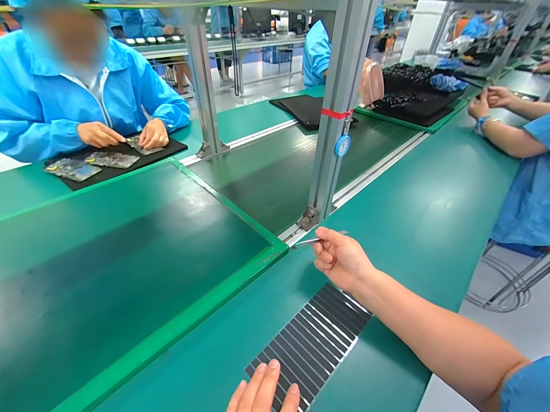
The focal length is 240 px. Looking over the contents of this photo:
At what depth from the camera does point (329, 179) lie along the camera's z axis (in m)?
0.49

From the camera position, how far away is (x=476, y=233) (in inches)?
22.08

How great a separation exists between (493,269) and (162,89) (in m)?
1.77

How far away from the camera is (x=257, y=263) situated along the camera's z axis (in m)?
0.47

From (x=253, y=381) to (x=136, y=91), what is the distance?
3.091ft

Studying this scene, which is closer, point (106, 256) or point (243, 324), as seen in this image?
point (243, 324)

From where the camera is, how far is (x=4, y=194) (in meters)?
0.74

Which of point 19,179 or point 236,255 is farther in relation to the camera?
point 19,179

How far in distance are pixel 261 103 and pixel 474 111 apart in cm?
178.6

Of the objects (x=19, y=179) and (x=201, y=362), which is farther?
(x=19, y=179)

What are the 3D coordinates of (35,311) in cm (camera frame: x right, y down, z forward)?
(-38.5, 16.9, 38.3)

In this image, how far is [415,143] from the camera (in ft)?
2.95

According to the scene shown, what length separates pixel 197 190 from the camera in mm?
627

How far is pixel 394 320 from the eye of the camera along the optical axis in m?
0.35

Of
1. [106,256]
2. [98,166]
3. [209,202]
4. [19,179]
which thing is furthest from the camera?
[19,179]

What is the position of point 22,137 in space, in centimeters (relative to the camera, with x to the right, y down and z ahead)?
(-74.0, -20.1, 69.8)

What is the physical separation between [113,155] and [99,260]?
1.342ft

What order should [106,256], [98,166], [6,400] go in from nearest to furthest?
[6,400] < [106,256] < [98,166]

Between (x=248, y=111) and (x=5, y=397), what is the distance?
2.46 meters

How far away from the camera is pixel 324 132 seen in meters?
0.44

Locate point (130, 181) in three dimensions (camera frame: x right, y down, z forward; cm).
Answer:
(-40.4, -6.7, 66.4)

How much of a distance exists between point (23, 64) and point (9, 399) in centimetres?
80.2

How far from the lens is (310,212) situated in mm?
556
